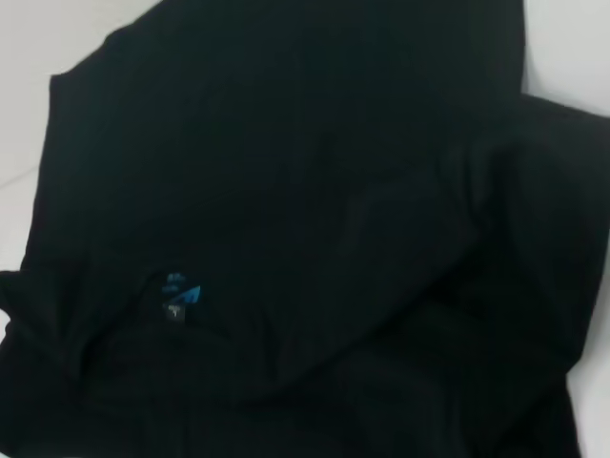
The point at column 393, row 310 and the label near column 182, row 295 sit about 18.1 cm from each other.
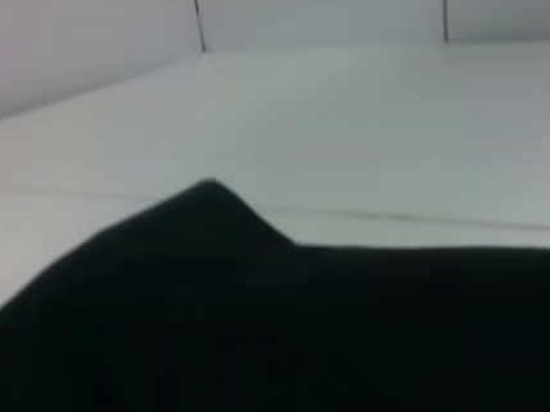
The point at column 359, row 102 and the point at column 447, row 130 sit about 15.9 cm from each other.
